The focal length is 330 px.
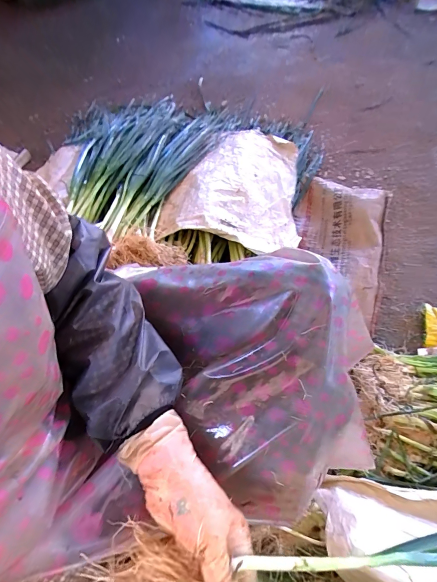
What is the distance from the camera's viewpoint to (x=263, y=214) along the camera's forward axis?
33.35 inches

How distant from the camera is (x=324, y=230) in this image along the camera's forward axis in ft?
3.010

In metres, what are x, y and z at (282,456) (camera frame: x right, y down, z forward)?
(0.066, 0.170, 0.340)

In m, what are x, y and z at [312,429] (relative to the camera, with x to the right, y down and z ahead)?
(0.096, 0.142, 0.335)

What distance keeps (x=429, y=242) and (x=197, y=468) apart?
2.954 ft

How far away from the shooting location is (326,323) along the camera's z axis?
0.344 m

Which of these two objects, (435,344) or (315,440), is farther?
(435,344)

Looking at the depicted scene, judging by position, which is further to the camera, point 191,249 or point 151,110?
point 151,110

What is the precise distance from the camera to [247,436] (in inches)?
12.89

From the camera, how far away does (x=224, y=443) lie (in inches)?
12.93

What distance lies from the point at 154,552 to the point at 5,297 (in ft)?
0.807

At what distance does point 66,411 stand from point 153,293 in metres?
0.166

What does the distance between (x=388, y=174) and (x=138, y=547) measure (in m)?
1.179

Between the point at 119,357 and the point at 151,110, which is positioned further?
the point at 151,110

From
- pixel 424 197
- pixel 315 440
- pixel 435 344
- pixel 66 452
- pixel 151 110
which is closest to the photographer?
pixel 66 452

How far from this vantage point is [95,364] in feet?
1.003

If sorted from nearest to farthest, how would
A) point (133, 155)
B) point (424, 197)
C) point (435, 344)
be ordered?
point (435, 344) → point (133, 155) → point (424, 197)

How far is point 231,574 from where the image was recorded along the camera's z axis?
258 millimetres

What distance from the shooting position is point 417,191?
3.261ft

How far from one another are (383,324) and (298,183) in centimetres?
48.4

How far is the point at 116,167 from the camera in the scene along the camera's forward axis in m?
0.863

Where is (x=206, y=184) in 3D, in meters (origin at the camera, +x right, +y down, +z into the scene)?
(-0.029, -0.267, 0.823)

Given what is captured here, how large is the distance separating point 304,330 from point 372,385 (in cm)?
38.8
